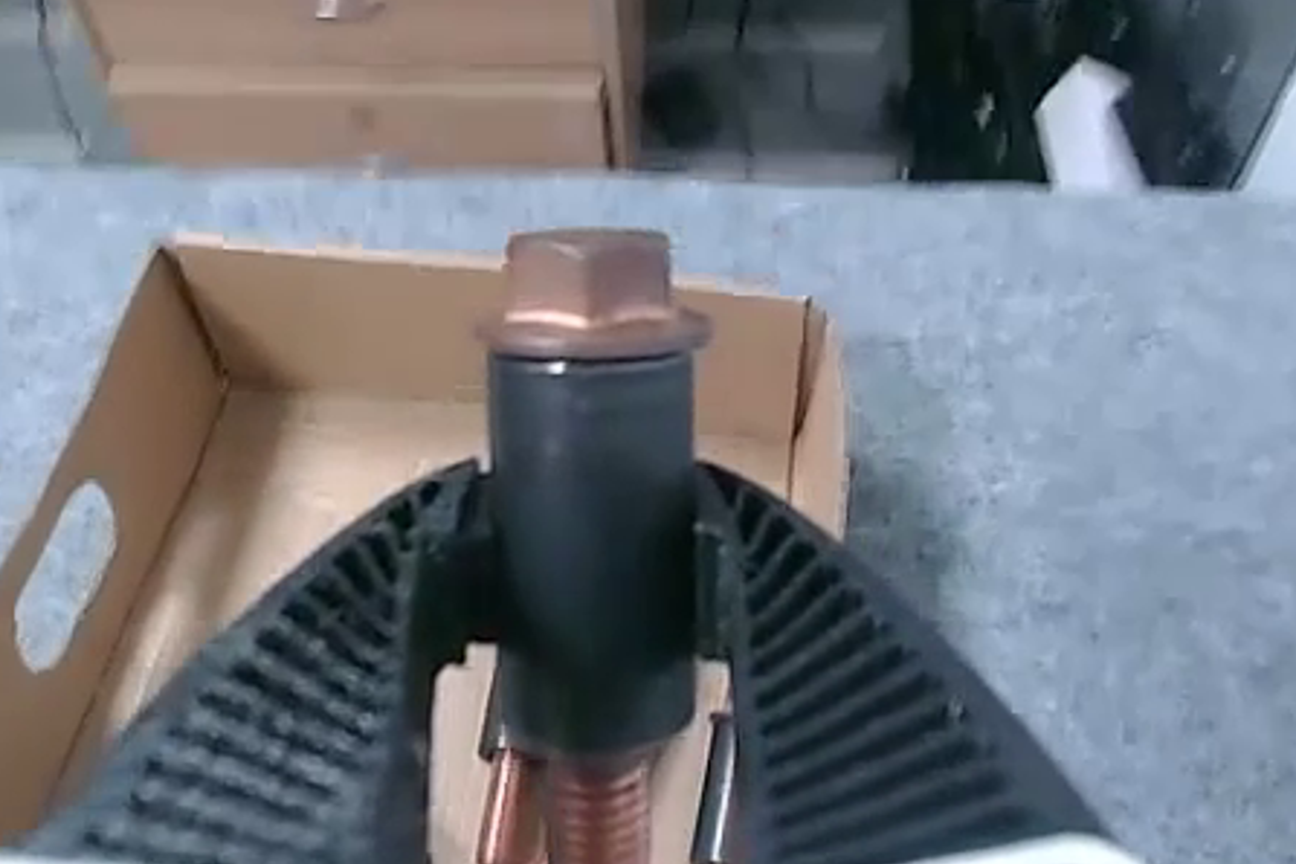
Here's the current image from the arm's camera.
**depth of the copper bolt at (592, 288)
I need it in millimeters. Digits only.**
118

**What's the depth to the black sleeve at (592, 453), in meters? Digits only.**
0.12

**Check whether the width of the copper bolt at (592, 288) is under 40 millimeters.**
yes

